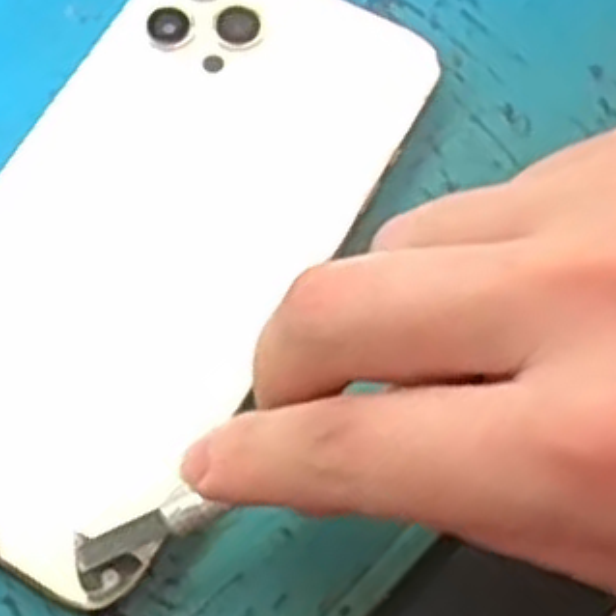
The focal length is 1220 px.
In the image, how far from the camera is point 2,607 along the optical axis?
0.832 feet

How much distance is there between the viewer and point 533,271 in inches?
7.54

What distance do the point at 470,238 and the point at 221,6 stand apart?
12.5cm

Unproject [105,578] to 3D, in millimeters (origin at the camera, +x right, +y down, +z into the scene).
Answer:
(-41, 55, 250)

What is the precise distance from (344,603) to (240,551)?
23 millimetres

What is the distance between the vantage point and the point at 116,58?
11.74 inches

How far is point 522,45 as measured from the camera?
318 mm

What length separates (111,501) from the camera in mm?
256

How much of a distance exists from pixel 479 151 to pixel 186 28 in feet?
0.26

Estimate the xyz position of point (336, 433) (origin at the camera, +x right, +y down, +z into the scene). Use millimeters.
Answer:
(4, 20, 206)

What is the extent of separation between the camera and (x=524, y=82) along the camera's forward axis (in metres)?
0.31

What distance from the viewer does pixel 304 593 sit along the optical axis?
0.26 metres

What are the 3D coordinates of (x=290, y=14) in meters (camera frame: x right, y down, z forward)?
(-0.004, -0.074, 0.305)

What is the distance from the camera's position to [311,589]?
0.26 meters

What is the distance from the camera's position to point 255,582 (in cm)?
26.0

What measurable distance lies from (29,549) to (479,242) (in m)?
0.11
